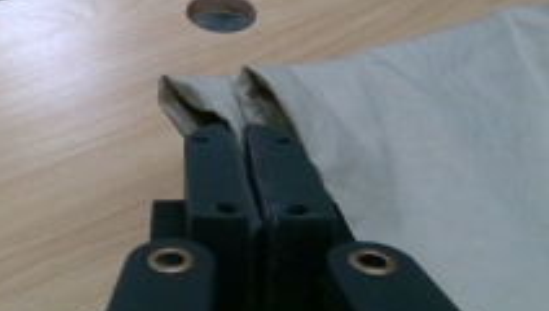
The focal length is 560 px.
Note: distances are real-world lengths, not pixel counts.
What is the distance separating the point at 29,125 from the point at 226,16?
0.535 feet

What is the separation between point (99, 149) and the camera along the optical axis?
0.294 meters

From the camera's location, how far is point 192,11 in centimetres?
39.4

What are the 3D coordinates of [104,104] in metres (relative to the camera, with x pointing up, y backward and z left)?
(0.029, -0.317, 0.099)

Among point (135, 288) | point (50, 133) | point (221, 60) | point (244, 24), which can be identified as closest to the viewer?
point (135, 288)

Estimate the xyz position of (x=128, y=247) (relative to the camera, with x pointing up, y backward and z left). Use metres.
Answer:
(-0.043, -0.256, 0.068)

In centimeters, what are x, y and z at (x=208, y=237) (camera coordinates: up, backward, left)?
(-1.1, -7.8, 0.9)

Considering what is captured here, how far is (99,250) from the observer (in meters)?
0.252

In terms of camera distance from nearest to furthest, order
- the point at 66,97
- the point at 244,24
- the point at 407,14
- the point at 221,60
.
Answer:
the point at 66,97 → the point at 221,60 → the point at 244,24 → the point at 407,14

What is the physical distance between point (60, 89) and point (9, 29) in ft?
0.244

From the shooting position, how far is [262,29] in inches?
15.26

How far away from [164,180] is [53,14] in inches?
6.71

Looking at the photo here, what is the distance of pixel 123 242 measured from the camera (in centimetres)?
25.7

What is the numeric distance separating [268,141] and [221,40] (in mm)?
287

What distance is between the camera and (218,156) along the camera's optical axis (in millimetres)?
94

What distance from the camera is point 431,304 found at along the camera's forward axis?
0.064m

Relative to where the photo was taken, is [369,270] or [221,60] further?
[221,60]

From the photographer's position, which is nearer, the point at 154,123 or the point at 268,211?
the point at 268,211

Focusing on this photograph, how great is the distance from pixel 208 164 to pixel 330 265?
2.9cm

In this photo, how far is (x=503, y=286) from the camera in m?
0.226

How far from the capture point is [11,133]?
0.960 ft

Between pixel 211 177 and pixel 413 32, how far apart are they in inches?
13.69

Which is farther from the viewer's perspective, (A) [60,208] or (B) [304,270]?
(A) [60,208]
